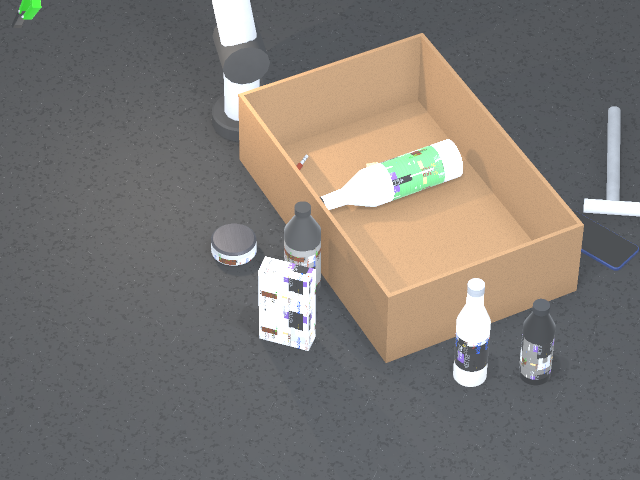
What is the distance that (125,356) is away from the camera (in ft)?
14.521

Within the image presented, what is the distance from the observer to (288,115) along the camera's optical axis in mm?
4767

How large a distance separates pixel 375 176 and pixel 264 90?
270 millimetres

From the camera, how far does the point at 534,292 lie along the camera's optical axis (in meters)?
4.492

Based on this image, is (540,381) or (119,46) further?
(119,46)

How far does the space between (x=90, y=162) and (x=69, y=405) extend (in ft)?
2.058

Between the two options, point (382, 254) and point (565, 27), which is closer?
point (382, 254)

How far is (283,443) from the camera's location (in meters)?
4.283

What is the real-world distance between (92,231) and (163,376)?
39.7 cm

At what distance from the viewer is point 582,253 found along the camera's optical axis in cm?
461.8

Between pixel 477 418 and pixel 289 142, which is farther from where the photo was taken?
pixel 289 142

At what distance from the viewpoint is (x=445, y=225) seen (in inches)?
183.65

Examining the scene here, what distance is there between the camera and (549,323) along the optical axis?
4.293 metres

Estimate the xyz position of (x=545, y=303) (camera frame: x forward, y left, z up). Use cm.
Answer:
(428.0, -39.2, -11.0)

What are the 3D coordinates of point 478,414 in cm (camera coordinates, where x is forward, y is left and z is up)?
(433.3, -27.9, -30.7)

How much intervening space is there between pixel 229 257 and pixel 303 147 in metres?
0.354

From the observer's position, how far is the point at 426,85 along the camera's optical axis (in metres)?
4.853
